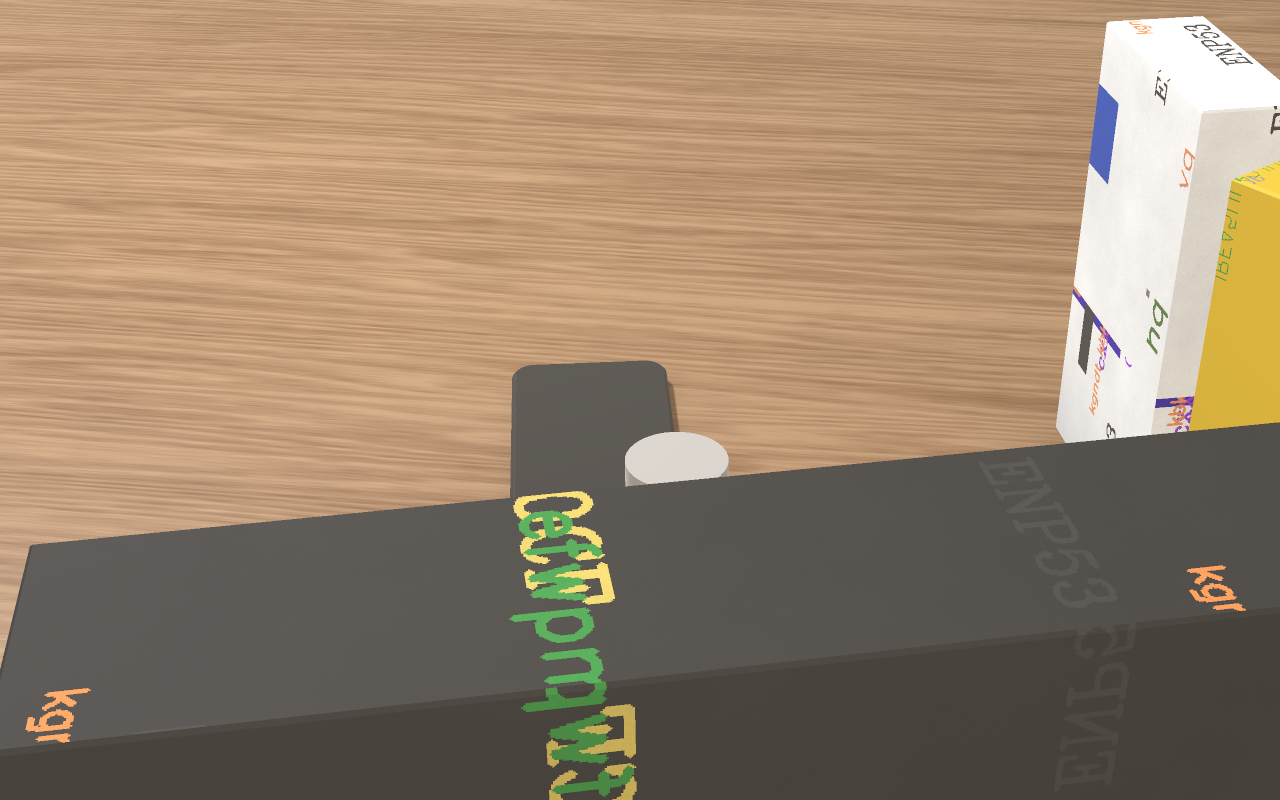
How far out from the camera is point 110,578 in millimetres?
320

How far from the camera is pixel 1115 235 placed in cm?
66.7

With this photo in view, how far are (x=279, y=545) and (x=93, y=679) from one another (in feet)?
0.147

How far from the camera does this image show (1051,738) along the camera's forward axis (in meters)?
0.315

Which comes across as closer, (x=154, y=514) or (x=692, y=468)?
(x=692, y=468)

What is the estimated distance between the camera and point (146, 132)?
1047 mm

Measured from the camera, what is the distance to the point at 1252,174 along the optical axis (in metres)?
0.466

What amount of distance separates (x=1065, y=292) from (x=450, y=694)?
62.2 centimetres

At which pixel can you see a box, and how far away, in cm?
(1157, 220), 62.6 cm

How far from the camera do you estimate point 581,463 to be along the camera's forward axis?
719 millimetres

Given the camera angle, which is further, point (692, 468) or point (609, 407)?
point (609, 407)

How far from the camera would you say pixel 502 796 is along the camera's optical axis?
30.2 cm

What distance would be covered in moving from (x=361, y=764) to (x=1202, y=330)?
42.3 cm

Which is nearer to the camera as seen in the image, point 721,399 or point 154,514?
point 154,514

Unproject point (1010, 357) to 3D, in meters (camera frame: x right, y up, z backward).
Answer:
(0.169, 0.019, -0.804)

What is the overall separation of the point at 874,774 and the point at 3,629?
0.431m

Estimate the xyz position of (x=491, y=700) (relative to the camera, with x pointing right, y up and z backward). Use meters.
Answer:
(-0.024, -0.049, -0.291)

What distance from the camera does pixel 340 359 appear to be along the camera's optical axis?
2.664ft
